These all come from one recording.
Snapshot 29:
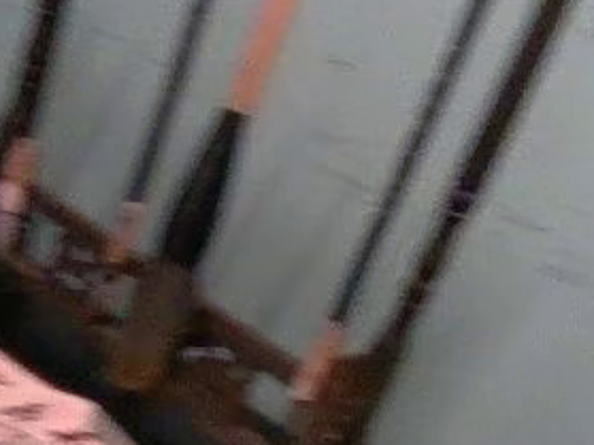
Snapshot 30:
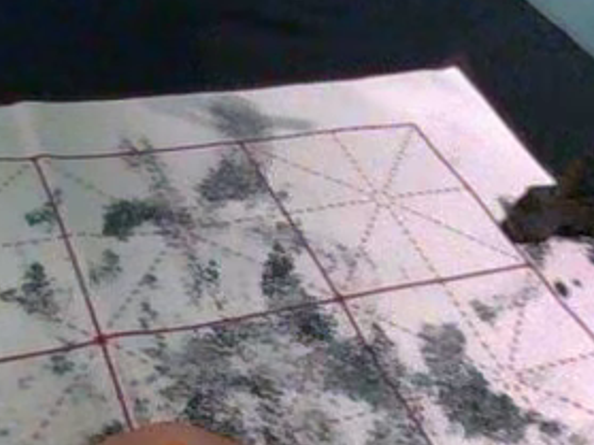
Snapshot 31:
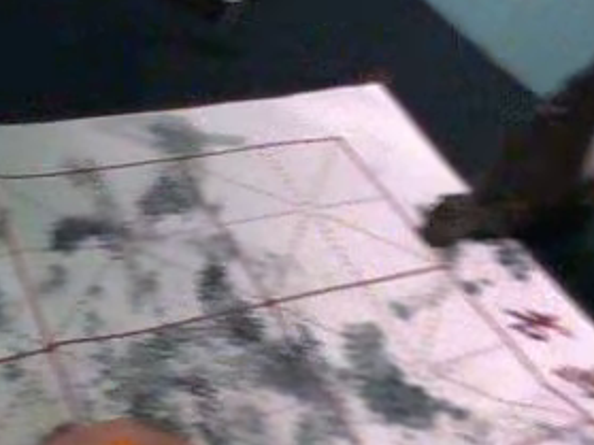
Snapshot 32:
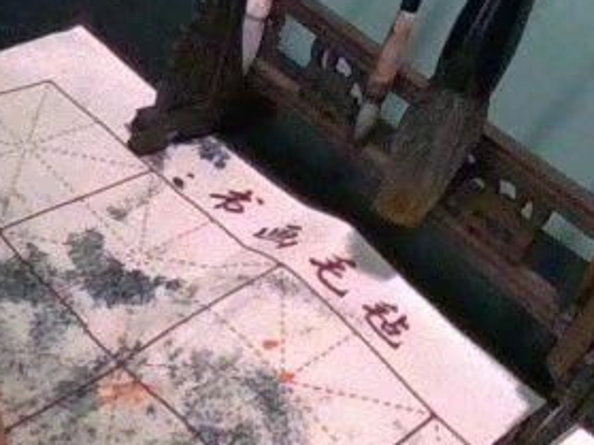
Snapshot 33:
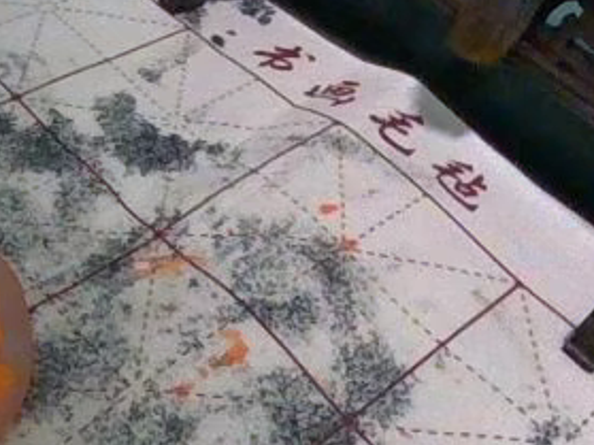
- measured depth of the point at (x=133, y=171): 33.7 centimeters
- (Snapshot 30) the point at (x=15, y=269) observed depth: 30.2 centimeters
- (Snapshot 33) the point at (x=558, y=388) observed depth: 30.1 centimeters
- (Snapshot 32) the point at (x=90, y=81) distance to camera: 50.6 centimeters
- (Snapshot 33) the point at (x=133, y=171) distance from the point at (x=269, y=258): 7.1 centimeters
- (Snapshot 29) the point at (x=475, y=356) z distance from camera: 46.6 centimeters
